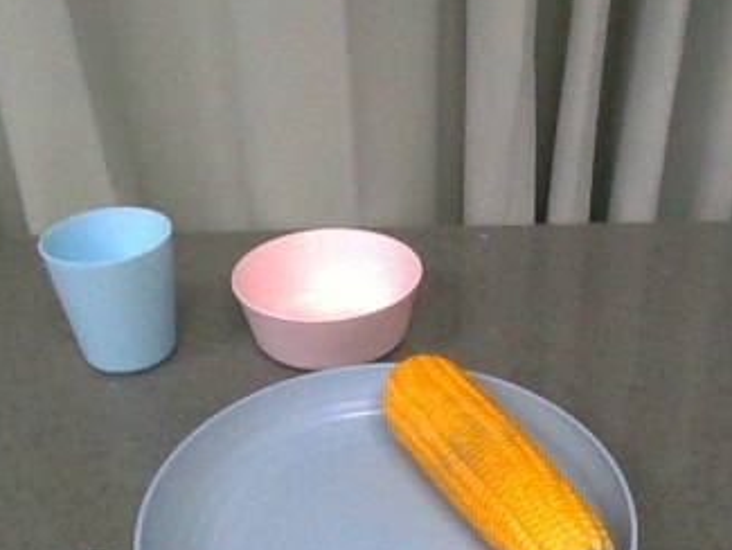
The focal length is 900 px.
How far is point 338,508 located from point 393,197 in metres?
0.358

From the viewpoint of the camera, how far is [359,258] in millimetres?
624

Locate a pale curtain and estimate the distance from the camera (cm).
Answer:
(366, 23), 67.3 cm

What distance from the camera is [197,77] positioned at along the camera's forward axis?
28.23 inches

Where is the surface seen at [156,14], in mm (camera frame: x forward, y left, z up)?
(697, 155, 191)

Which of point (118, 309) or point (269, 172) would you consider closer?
point (118, 309)

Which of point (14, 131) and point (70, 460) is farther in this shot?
point (14, 131)

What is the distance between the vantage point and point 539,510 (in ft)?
1.235

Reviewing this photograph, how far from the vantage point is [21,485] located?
475mm

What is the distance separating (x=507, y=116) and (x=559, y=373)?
0.226m

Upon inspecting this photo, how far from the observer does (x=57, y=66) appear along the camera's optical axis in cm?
68.9

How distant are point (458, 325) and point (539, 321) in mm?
57

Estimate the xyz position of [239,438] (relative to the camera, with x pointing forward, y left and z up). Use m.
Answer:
(0.473, 0.067, -0.087)

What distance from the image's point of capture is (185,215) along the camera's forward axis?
773mm

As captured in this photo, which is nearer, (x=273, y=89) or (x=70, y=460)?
(x=70, y=460)

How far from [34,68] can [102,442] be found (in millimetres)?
319

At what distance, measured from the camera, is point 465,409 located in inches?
17.10

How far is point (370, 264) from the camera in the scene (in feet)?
2.034
